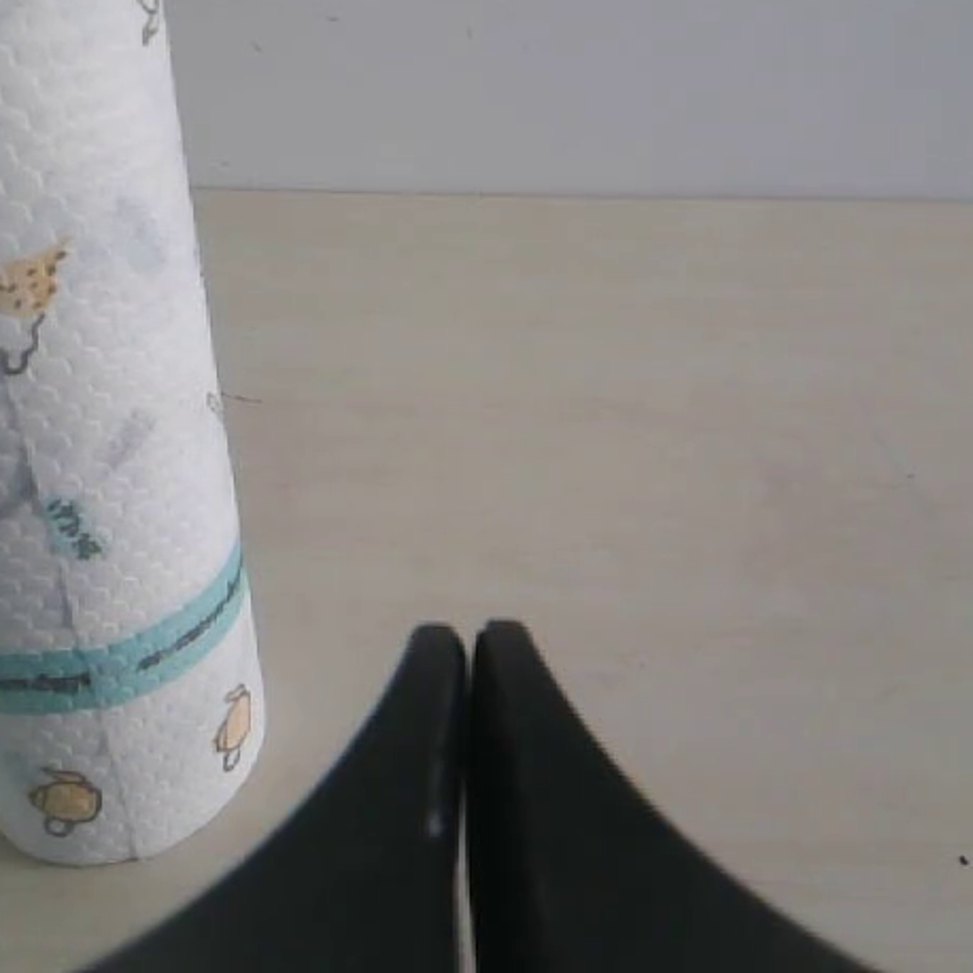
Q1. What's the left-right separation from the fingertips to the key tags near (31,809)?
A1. No key tags in view, so I can't say.

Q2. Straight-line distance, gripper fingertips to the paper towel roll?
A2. 13.3 centimeters.

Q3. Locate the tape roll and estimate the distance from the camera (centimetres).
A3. I can't spot any tape roll.

